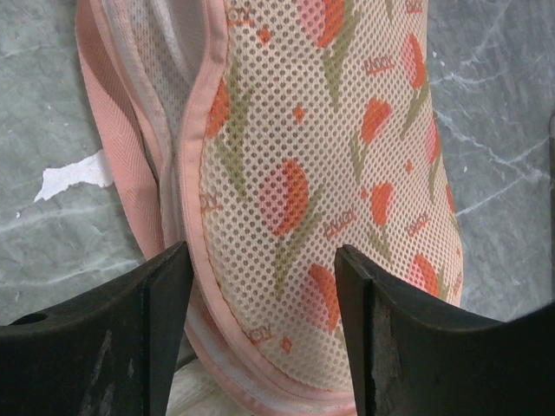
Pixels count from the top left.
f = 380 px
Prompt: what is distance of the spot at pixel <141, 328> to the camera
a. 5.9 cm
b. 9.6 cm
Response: b. 9.6 cm

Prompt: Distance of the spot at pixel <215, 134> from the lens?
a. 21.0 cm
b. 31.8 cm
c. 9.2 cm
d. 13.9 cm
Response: d. 13.9 cm

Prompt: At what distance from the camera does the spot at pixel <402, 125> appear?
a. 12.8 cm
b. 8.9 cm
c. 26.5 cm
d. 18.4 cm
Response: d. 18.4 cm

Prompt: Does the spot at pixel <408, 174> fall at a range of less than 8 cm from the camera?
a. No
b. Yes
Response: a. No

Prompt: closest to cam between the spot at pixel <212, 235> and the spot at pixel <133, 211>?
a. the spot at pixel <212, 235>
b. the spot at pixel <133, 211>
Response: a. the spot at pixel <212, 235>

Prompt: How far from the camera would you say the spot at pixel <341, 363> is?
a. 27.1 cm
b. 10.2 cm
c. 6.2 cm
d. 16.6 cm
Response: d. 16.6 cm

